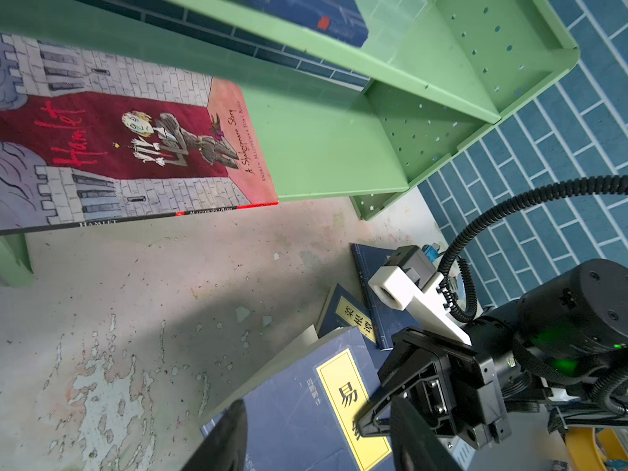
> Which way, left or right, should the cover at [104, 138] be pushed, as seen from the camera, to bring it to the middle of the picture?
right
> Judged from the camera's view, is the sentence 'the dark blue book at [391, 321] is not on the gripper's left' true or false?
true
